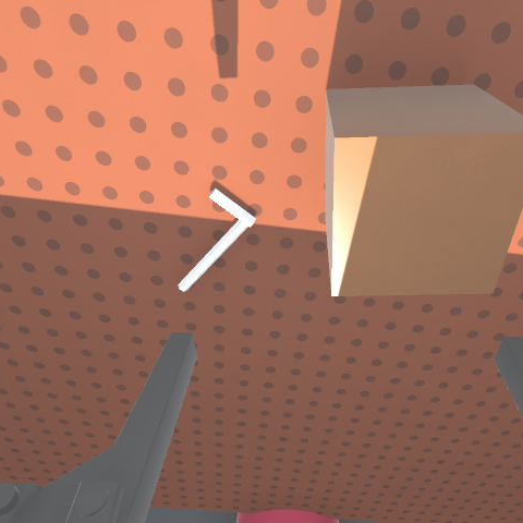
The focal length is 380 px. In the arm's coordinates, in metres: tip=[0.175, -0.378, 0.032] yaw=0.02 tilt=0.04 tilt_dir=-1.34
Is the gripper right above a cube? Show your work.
Cube: pixel (423, 187)
Going straight down, the gripper lands at: (331, 220)
Error right in the picture: about 0.018 m
Error up in the picture: about 0.036 m
Picture right, in the arm's axes = (cos(yaw), sin(yaw)) = (cos(0.02), sin(0.02)) = (1.000, 0.020)
Picture up, in the arm's axes = (-sin(yaw), cos(yaw)) = (-0.020, 1.000)
Move = error right * picture right + error up * picture up = 0.018 * (1.000, 0.020) + 0.036 * (-0.020, 1.000) = (0.017, 0.036) m
Target = tip + move = (0.175, -0.378) + (0.017, 0.036) = (0.192, -0.342) m
Distance to move = sqrt(0.017^2 + 0.036^2) = 0.040 m
Lined up (within 0.02 m)? 0.040 >= 0.02, so no
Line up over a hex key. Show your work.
Hex key: pixel (223, 242)
Going straight down, the gripper lands at: (331, 220)
Error right in the picture: about -0.043 m
Error up in the picture: about -0.007 m
Picture right, in the arm's axes = (cos(yaw), sin(yaw)) = (cos(0.02), sin(0.02)) = (1.000, 0.020)
Picture up, in the arm's axes = (-sin(yaw), cos(yaw)) = (-0.020, 1.000)
Move = error right * picture right + error up * picture up = -0.043 * (1.000, 0.020) + (-0.007) * (-0.020, 1.000) = (-0.043, -0.008) m
Target = tip + move = (0.175, -0.378) + (-0.043, -0.008) = (0.132, -0.386) m
Distance to move = sqrt((-0.043)^2 + (-0.008)^2) = 0.044 m
Already lined up (within 0.02 m)? 0.044 >= 0.02, so no
